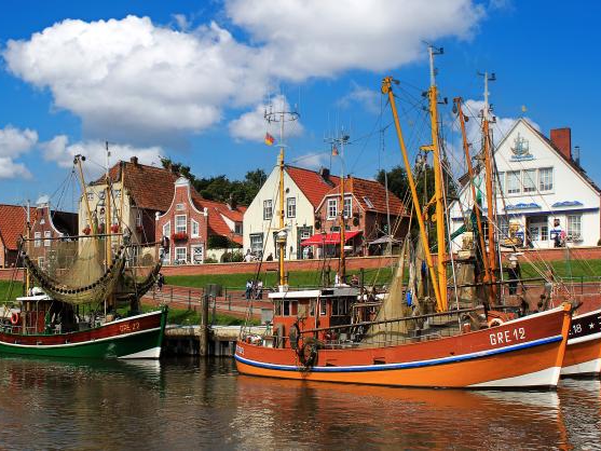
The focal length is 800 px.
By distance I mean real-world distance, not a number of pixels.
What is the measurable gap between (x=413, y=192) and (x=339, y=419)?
11.7 meters

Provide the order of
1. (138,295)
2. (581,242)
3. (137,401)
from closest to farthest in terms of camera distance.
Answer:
(137,401), (138,295), (581,242)

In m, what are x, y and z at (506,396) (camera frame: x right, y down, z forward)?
(7.27, 6.03, 28.02)

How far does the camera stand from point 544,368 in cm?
2838

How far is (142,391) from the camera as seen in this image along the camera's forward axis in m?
32.0

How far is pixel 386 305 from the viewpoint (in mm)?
32559

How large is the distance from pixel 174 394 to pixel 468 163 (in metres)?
20.0

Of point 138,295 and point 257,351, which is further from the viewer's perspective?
point 138,295

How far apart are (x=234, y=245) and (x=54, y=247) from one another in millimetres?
29199

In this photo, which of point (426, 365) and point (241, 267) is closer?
point (426, 365)

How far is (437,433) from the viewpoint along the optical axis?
2241 cm

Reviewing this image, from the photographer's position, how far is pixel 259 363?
3577 centimetres

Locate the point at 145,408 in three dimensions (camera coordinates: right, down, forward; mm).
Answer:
(-5410, 6369, 27791)

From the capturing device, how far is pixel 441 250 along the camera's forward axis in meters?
33.1

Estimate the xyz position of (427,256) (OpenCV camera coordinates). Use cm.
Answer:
(525, 127, 3276)

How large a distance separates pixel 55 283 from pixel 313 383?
2142cm

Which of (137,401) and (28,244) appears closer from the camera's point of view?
(137,401)

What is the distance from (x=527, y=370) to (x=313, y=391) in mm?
8145

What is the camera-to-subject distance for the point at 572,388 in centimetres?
3036

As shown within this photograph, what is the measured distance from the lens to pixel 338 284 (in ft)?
121

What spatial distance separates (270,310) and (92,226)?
14.4 m

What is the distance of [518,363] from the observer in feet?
93.6

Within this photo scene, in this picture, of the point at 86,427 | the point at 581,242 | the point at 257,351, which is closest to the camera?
the point at 86,427
